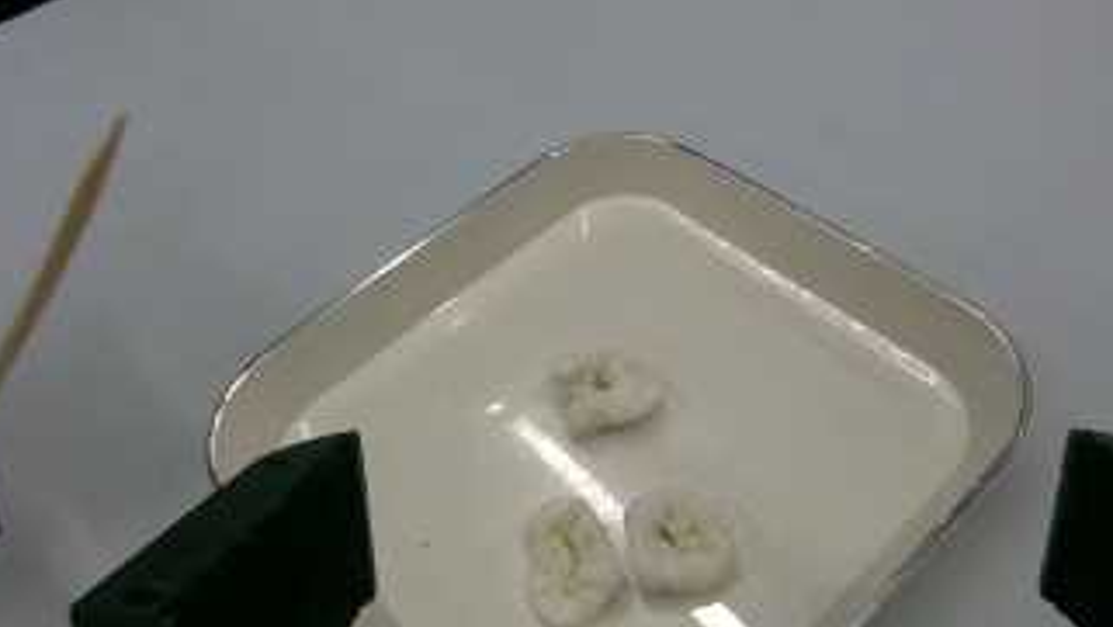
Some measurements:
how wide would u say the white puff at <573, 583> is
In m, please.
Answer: 0.019 m
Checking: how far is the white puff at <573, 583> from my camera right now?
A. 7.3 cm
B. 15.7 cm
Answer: B. 15.7 cm
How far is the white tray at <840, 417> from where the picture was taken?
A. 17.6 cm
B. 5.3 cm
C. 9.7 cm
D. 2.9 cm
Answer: A. 17.6 cm
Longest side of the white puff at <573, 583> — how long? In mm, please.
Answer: 27 mm
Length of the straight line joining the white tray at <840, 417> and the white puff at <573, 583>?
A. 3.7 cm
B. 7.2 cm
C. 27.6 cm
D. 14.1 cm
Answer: B. 7.2 cm
